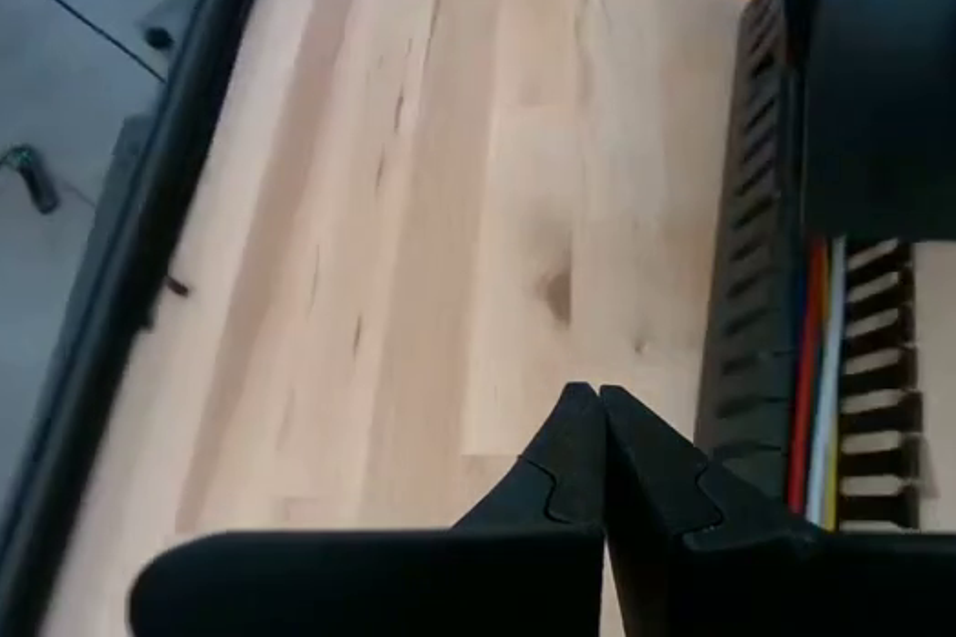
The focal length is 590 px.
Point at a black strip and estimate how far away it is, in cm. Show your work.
Location: (123, 269)
Endpoints: (73, 295), (142, 319)
Size in pixels = sqrt((142 - 73)**2 + (319 - 295)**2) = 73 px
Real size ~ 3.6 cm
Distance from the camera = focal length * real size / size in pixels = 590 * 3.6 / 73 = 29.1 cm
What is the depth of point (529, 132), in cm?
30.1
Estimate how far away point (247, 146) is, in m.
0.339
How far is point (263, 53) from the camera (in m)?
0.369
